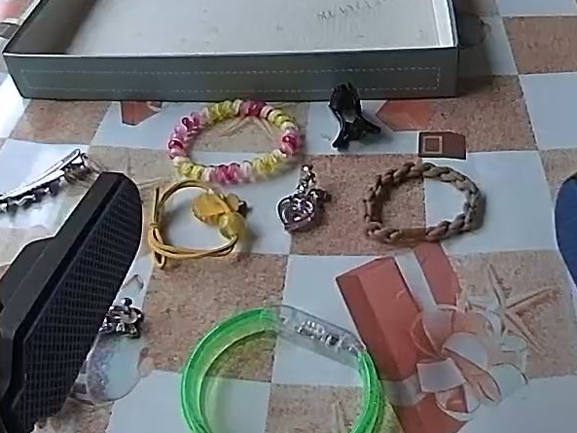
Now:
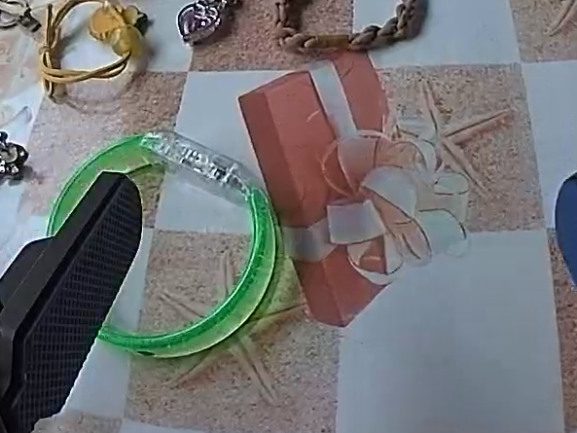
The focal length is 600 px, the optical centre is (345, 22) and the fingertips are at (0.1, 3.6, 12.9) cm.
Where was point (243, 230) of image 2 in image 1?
[350, 384]
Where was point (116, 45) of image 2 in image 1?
[223, 229]
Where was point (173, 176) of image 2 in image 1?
[286, 341]
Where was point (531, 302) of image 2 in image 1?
out of view
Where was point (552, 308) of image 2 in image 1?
out of view
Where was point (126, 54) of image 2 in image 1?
[234, 237]
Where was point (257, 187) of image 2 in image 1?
[362, 351]
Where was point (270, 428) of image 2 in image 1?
out of view
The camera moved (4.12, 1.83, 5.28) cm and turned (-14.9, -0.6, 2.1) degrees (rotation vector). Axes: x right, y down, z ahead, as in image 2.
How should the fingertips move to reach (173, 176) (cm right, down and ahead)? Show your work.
In image 1: (286, 341)
Lens distortion: noticeable, but triangulation still works here
Corrected for the turn = (286, 341) rotated by (14.9, 0.6, -2.1) degrees = (306, 163)
Shift in x = 306 - 173 = 133 px
Pixels from centre = 306 - 345 = -39 px
Depth = (focal length · move right - pixels from centre · move ahead) / shift = (600 · 4.12 - (-39) · 5.28) / 133 = (2472 - (-205.92)) / 133 = 2677.92 / 133 = 20.1 cm
Right of the camera ≈ -6.1 cm
Down from the camera ≈ 5.5 cm
Offset = (right, down, depth) - fingertips = (-6.1, 5.5, 20.1) - (0.1, 3.6, 12.9) = (-6.2, 1.9, 7.2) cm
Between the fingers? no
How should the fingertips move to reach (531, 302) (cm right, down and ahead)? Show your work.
In image 1: out of view, so can't triangulate
Depth ≈ 15.8 cm
Right of the camera ≈ 5.5 cm
Down from the camera ≈ 8.3 cm
Offset = (right, down, depth) - fingertips = (5.5, 8.3, 15.8) - (0.1, 3.6, 12.9) = (5.4, 4.7, 2.9) cm
Between the fingers? no
